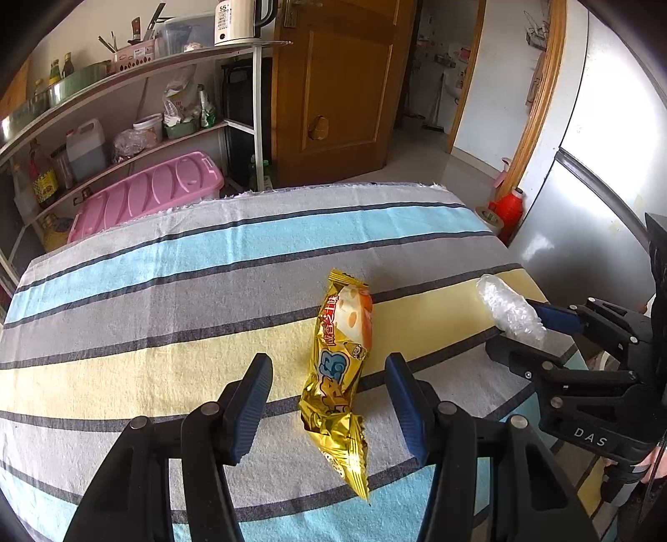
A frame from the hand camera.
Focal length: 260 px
| depth to the crinkled gold foil snack wrapper at pixel (340, 377) | 11.6cm. |
| the spot at pixel (472, 322) depth value | 16.1cm. |
| closest to lens, the spot at pixel (274, 410) or the striped bench at pixel (167, 259) | The spot at pixel (274, 410). |
| the spot at pixel (323, 140) vs the spot at pixel (377, 410) closest | The spot at pixel (377, 410). |
